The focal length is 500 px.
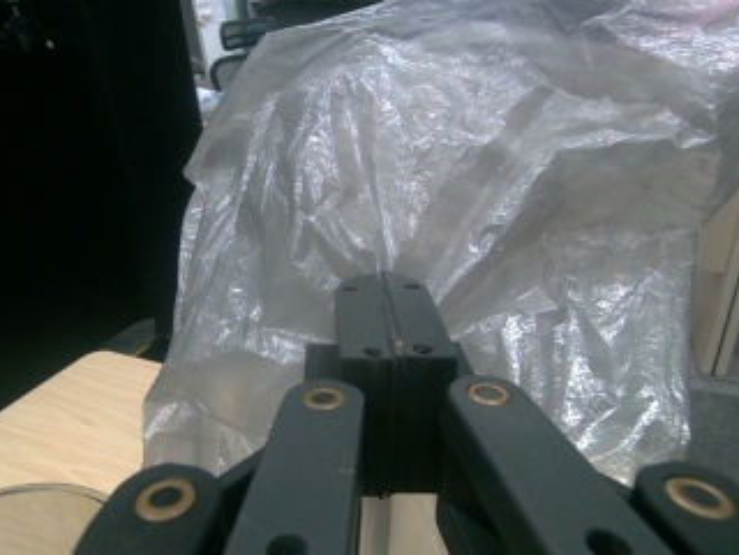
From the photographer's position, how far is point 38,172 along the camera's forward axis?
1213mm

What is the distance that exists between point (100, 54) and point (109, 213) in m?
0.435

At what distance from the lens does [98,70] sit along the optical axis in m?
1.253

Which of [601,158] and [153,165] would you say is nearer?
[601,158]

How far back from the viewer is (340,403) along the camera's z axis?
0.069 meters

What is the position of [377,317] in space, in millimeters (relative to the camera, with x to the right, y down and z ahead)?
(1, 7, 94)

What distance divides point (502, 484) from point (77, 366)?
0.682m

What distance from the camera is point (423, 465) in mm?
81

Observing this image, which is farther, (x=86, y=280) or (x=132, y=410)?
(x=86, y=280)

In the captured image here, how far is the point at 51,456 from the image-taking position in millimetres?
469

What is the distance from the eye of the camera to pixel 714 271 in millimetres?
1426

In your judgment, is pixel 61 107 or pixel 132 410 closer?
pixel 132 410

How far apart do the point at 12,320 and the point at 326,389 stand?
1.419m

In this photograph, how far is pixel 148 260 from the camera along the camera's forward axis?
1485 mm

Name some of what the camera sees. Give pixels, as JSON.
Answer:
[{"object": "bag", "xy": [488, 197]}]

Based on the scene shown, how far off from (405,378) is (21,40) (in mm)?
1479

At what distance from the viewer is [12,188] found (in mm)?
1156

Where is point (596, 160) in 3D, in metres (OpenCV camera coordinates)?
(0.063, -0.032, 0.145)
